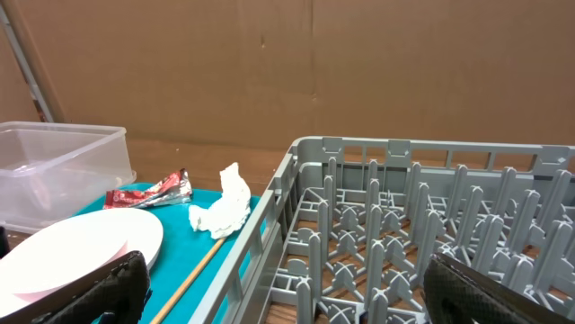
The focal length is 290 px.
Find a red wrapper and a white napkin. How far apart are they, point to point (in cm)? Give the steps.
Red wrapper: pixel (171, 192), depth ~ 46.6 cm
White napkin: pixel (220, 220), depth ~ 39.3 cm
Difference in the image plane ~ 10.0 cm
Depth difference = 46.6 - 39.3 = 7.3 cm
Total distance = sqrt(difference in the image plane**2 + depth difference**2) = sqrt(10.0**2 + 7.3**2) = 12.4 cm
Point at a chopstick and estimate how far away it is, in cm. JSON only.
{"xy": [189, 282], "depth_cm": 32.0}
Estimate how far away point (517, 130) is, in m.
0.501
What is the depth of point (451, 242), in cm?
34.4
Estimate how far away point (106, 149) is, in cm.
47.8
